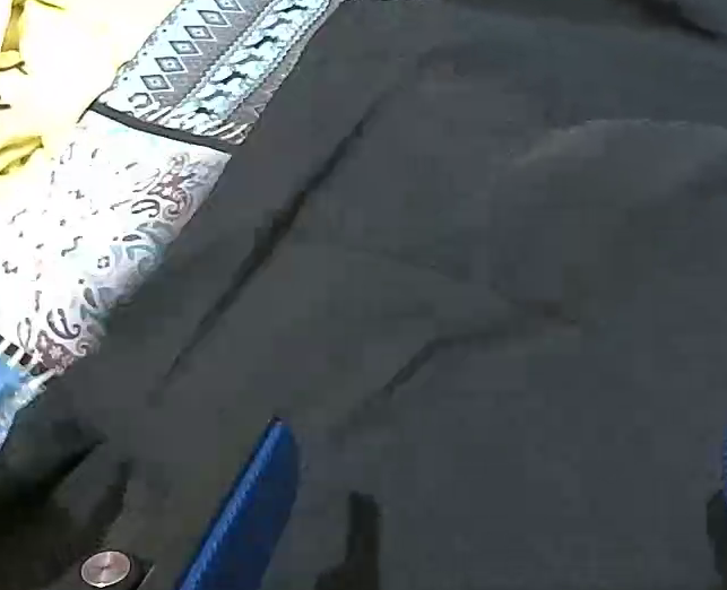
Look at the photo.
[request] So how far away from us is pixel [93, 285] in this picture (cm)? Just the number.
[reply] 30.4
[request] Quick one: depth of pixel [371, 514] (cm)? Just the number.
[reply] 17.3
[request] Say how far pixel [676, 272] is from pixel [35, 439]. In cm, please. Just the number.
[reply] 23.3
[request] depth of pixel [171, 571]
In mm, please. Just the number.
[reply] 79
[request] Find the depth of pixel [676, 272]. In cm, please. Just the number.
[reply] 18.0
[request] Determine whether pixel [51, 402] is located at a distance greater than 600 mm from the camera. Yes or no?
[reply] no
